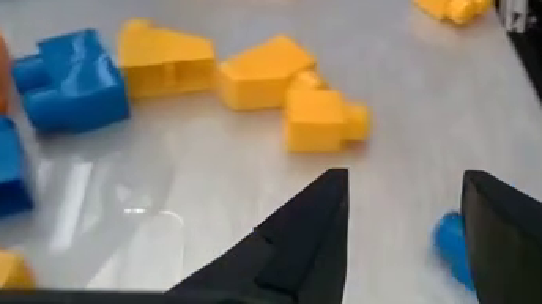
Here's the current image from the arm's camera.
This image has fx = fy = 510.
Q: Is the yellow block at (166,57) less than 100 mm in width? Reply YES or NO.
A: YES.
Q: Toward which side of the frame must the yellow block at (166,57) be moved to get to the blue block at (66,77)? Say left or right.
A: left
